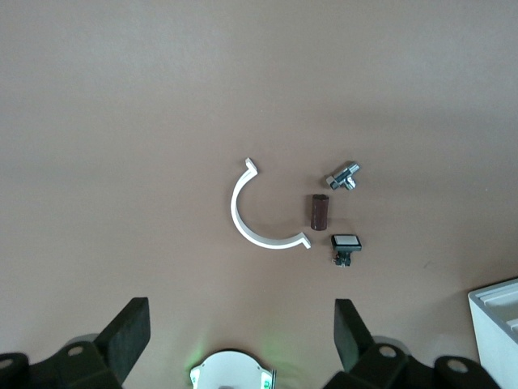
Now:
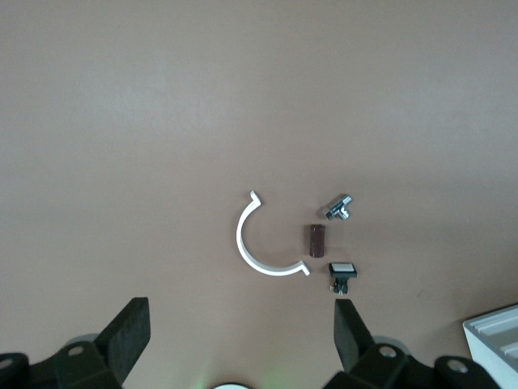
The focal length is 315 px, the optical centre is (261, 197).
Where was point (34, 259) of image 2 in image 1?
[14, 233]
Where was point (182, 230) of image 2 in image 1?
[171, 201]
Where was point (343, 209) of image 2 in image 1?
[350, 178]
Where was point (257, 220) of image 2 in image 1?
[254, 190]
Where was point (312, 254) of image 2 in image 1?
[313, 227]
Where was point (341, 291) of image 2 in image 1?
[343, 263]
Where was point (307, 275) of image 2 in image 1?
[308, 248]
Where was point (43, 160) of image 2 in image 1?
[6, 125]
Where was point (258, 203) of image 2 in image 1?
[254, 172]
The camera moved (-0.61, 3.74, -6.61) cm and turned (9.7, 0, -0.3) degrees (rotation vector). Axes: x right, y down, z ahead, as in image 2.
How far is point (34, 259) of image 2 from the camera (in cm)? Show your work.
Match in image 1: (14, 233)
Lens distortion: small
Corrected for the turn = (14, 233) rotated by (-9.7, 0, 0.3) degrees = (5, 287)
Parallax in x = 5 - 34 = -29 px
Pixels from centre = 5 - 261 = -256 px
Depth = (focal length · move right - pixels from centre · move ahead) / parallax = (315 · (-0.61) - (-256) · (-6.61)) / (-29) = (-192.15 - 1692.16) / (-29) = -1884.31 / (-29) = 65.0 cm
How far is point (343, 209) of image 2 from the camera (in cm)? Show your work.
Match in image 1: (350, 178)
Lens distortion: small
Corrected for the turn = (350, 178) rotated by (-9.7, 0, 0.3) degrees = (350, 232)
Parallax in y = 232 - 209 = 23 px
Pixels from centre = 232 - 197 = 35 px
Depth = (focal length · move down - pixels from centre · move ahead) / parallax = (315 · 3.74 - 35 · (-6.61)) / 23 = (1178.1 - (-231.35)) / 23 = 1409.45 / 23 = 61.3 cm
